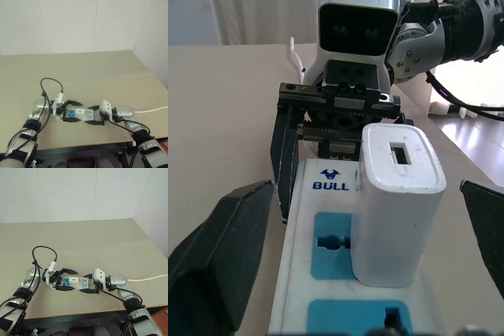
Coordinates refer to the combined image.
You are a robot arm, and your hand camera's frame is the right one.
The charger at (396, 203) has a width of 2.5 cm.
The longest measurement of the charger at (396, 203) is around 6.5 cm.
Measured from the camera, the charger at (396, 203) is 8.5 cm away.
